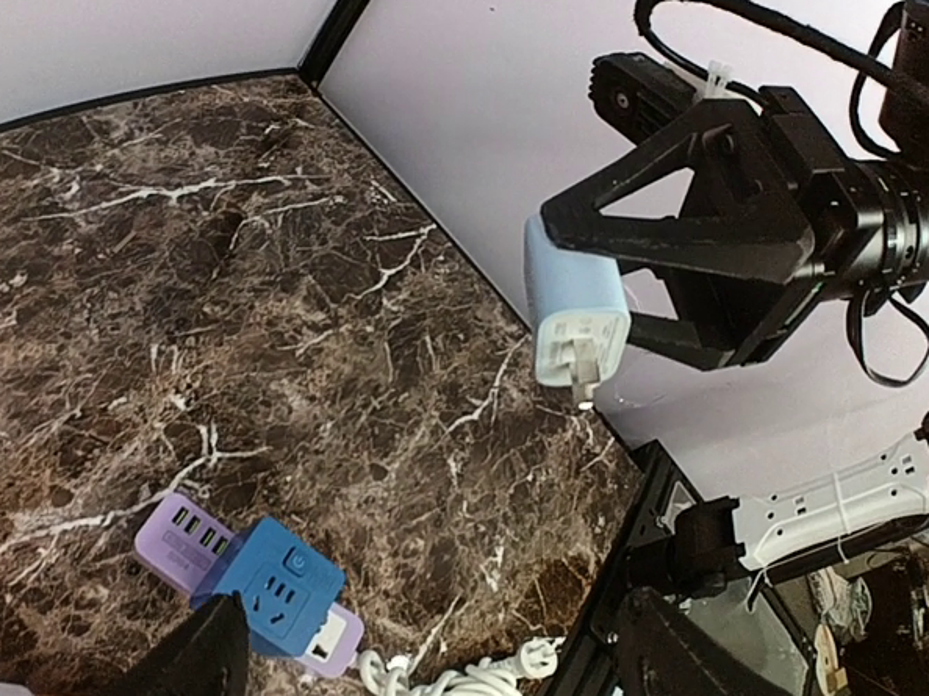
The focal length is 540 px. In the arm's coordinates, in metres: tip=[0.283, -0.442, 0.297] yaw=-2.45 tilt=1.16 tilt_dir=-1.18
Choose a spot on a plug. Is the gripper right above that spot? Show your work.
Plug: at (574, 301)
Going straight down, the gripper lands at: (194, 653)
Gap right in the image ≈ 0.034 m
Gap up in the image ≈ 0.083 m
Image right, in the arm's axes = (cos(yaw), sin(yaw)) = (cos(-2.45), sin(-2.45)) = (-0.770, -0.638)
Image up, in the arm's axes = (-sin(yaw), cos(yaw)) = (0.638, -0.770)
Move = gap right · image right + gap up · image up = 0.034 · (-0.770, -0.638) + 0.083 · (0.638, -0.770) = (0.027, -0.086) m
Target = tip + move = (0.283, -0.442) + (0.027, -0.086) = (0.310, -0.528) m
Length of the move = √(0.027² + (-0.086)²) = 0.090 m
Lined up (within 0.02 m)? 0.090 ≥ 0.02, so no
